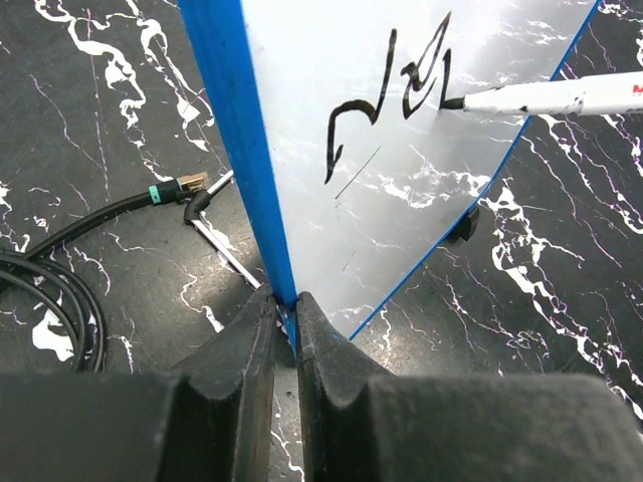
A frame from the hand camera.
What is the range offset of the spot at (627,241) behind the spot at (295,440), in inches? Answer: I'd say 4.5 in.
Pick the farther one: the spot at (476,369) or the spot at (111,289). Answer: Probably the spot at (476,369).
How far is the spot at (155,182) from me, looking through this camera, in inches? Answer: It's about 12.3 in away.
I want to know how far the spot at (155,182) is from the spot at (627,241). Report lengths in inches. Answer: About 16.4 in, straight-line.
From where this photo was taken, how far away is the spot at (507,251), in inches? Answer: The spot at (507,251) sits about 14.9 in away.
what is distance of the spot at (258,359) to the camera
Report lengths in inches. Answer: About 3.3 in from the camera.
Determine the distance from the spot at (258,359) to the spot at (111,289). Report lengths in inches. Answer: About 9.6 in.
